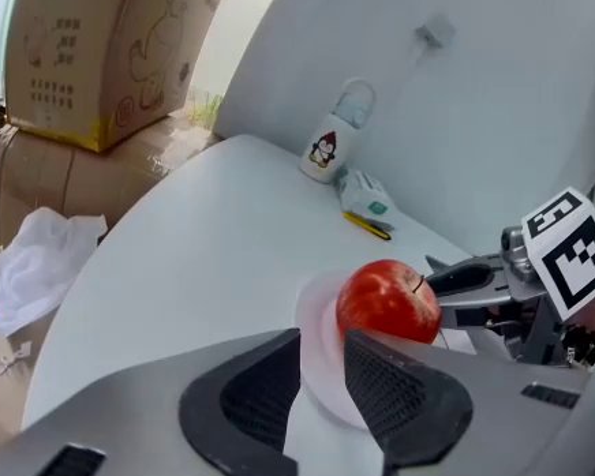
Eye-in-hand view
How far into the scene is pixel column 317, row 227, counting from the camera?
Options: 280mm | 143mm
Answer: 280mm
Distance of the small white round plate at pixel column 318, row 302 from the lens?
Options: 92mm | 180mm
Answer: 180mm
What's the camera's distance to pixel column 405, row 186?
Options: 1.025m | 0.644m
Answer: 0.644m
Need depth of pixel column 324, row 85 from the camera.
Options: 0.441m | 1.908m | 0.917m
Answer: 0.441m
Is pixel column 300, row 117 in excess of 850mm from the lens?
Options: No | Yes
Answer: No
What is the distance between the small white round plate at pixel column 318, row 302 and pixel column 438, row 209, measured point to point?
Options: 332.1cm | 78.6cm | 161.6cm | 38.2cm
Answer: 78.6cm
